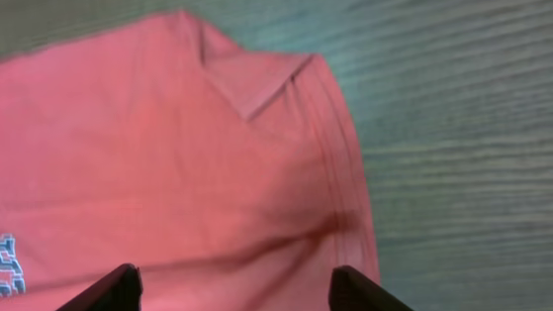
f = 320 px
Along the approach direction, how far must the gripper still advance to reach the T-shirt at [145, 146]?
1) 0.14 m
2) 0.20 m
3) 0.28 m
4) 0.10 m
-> 2
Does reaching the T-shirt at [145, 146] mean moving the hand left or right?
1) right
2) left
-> 2
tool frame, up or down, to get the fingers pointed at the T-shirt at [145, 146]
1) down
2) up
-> 1
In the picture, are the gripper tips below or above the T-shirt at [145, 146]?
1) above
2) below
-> 2
